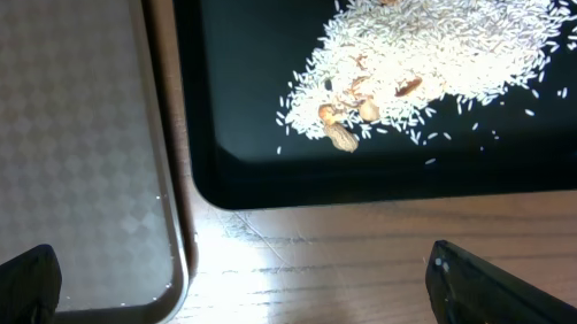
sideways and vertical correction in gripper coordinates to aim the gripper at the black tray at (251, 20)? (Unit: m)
right 0.009 m and up 0.039 m
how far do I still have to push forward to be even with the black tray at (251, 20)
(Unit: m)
0.196 m
